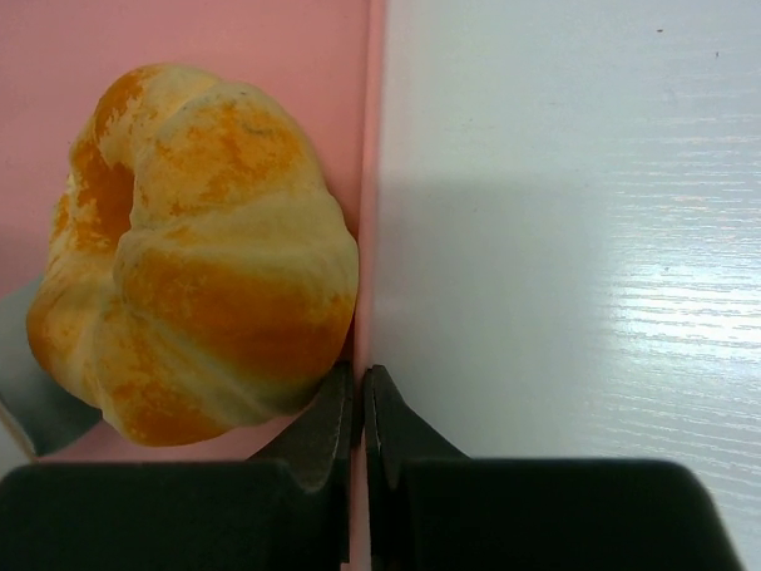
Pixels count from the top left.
| lens-to-bread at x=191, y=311 distance (inches) | 3.9 |
| the bread lateral displacement from the fingertips (inches) | left 1.3 |
